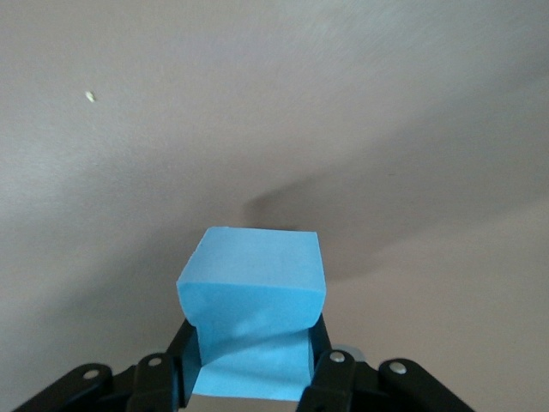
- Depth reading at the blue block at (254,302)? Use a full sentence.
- The blue block at (254,302) appears at a camera distance of 13.6 cm.
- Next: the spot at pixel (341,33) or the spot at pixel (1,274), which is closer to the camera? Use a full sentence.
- Out of the spot at pixel (341,33) and the spot at pixel (1,274), closest to the camera is the spot at pixel (341,33).
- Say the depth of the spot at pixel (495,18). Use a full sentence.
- Along the camera's viewing axis, the spot at pixel (495,18) is 18.8 cm out.
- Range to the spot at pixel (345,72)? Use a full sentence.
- In camera coordinates, the spot at pixel (345,72) has a depth of 19.7 cm.
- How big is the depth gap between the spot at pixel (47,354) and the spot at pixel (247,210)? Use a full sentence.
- The spot at pixel (47,354) sits deeper in the scene than the spot at pixel (247,210), by 3.7 cm.
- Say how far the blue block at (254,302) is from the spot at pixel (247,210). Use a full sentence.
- From the blue block at (254,302) to the spot at pixel (247,210) it is 9.7 cm.
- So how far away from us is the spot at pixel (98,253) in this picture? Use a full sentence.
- The distance between the lens and the spot at pixel (98,253) is 23.5 cm.
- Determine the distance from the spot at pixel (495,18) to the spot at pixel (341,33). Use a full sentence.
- The spot at pixel (495,18) and the spot at pixel (341,33) sit about 8.8 cm from each other.
